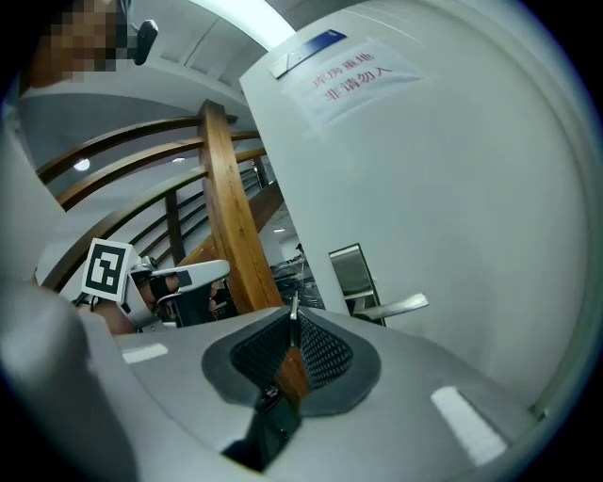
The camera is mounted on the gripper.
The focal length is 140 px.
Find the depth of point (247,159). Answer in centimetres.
87.5 cm.

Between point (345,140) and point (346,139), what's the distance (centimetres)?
0.3 cm.

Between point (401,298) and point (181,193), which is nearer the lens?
Point (401,298).

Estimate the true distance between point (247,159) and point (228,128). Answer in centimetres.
24.0 cm.

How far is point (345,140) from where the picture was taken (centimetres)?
26.5 cm.

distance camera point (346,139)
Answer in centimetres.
26.4 cm.

